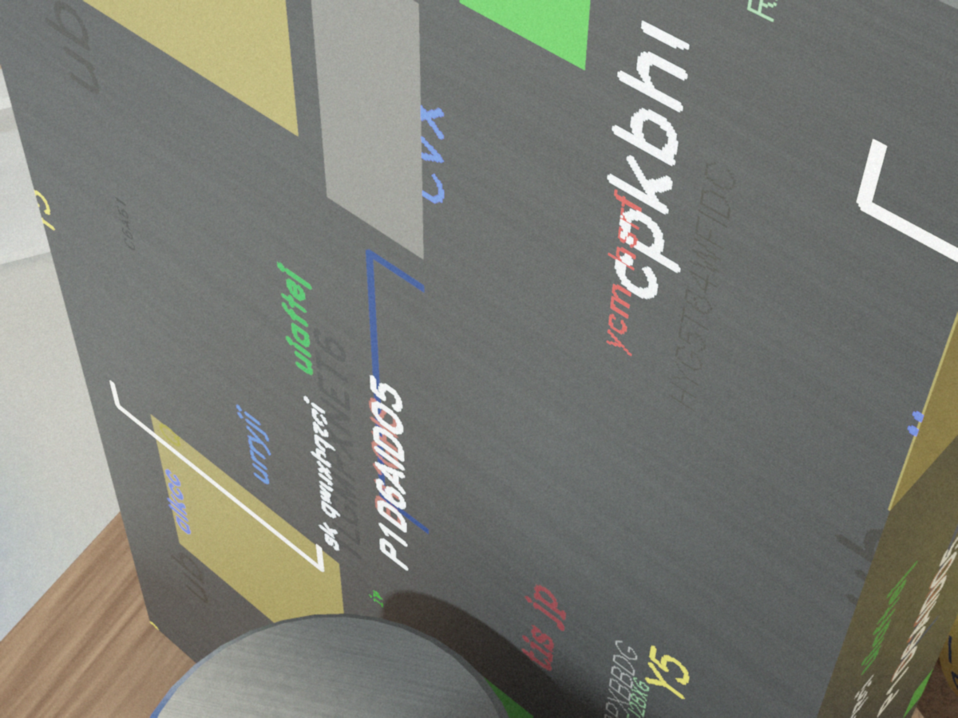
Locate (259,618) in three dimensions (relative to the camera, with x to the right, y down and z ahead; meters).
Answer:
(-0.052, 0.062, 0.368)

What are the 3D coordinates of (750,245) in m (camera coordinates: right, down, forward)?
(0.031, -0.013, 0.176)

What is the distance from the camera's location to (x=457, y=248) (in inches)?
8.59

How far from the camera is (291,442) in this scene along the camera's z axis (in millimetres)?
296

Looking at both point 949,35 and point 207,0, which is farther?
point 207,0

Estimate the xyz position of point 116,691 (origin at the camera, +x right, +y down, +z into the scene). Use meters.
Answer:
(-0.099, 0.090, 0.420)

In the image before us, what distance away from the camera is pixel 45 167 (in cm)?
30.3

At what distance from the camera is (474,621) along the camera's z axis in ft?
0.935

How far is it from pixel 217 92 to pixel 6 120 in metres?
1.519

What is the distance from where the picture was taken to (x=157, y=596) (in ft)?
1.360

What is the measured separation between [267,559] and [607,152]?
0.597 feet

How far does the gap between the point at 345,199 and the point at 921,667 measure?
14.0cm

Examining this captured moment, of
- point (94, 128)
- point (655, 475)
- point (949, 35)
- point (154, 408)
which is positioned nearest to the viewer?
point (949, 35)

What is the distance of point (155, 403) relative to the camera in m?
0.334

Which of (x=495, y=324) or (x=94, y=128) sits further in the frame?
(x=94, y=128)

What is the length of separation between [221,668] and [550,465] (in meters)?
0.071

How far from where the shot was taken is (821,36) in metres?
0.152

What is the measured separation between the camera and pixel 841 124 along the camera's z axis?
0.157 metres

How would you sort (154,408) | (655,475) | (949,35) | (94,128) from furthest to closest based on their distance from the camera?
(154,408), (94,128), (655,475), (949,35)

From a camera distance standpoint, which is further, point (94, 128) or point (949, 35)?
point (94, 128)

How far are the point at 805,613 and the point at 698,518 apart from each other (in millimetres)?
19

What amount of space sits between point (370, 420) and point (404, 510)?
2.1 cm

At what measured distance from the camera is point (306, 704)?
0.846 ft
